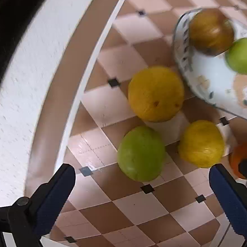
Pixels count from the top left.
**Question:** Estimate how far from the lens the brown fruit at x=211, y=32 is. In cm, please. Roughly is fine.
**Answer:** Close to 18 cm.

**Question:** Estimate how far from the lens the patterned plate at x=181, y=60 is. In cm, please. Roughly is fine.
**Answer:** Close to 21 cm.

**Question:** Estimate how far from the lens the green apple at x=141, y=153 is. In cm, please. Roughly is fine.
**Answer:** Close to 17 cm.

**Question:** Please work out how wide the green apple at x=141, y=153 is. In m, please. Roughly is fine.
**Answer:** Looks like 0.05 m.

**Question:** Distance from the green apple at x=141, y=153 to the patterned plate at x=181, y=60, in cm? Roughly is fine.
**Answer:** About 13 cm.

